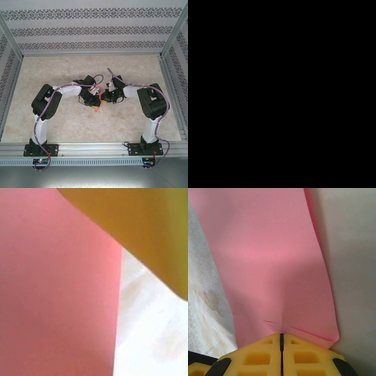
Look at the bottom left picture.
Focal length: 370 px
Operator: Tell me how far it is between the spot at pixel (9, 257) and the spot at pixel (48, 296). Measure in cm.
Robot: 1.3 centimeters.
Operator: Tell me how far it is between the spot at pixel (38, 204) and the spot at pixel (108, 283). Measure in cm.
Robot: 2.9 centimeters.
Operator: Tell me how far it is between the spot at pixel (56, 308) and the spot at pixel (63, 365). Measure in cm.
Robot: 1.6 centimeters.
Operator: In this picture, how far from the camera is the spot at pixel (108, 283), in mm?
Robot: 95 millimeters.
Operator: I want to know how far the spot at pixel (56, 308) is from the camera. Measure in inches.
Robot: 3.5 inches.
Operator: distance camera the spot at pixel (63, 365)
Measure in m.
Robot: 0.095 meters.
